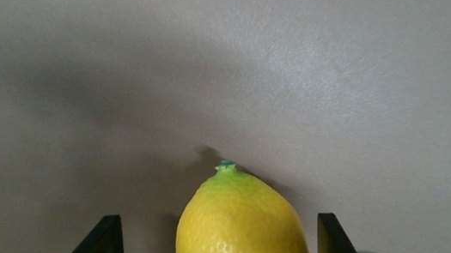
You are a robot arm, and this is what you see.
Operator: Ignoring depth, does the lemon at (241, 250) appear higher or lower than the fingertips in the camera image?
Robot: Lower.
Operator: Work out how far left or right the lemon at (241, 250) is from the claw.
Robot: 0.4 inches right.
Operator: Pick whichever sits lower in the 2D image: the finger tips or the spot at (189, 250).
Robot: The spot at (189, 250).
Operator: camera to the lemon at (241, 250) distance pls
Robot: ~4.9 inches.
